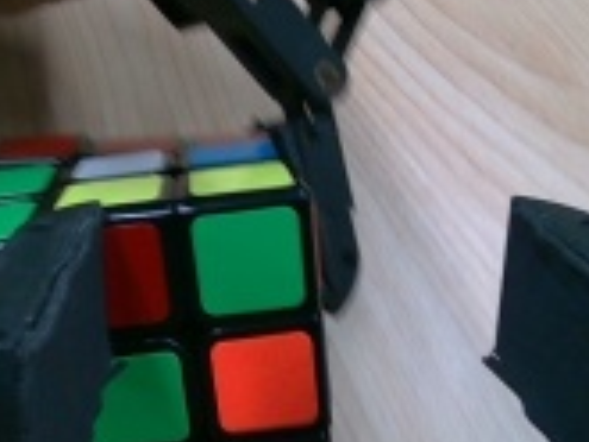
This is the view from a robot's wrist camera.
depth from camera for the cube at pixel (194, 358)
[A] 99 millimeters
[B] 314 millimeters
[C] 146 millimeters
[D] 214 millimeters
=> A
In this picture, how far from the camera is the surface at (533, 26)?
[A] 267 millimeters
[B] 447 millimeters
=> A
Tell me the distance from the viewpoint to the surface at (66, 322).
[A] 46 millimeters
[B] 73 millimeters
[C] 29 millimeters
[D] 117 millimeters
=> B
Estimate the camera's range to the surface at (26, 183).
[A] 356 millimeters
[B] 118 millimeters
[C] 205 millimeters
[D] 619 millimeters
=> B
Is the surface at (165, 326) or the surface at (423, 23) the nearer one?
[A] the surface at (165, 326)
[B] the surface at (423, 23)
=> A
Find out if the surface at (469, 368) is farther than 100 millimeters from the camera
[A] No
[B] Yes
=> B
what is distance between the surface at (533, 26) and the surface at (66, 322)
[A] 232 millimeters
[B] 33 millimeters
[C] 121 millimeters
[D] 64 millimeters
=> A
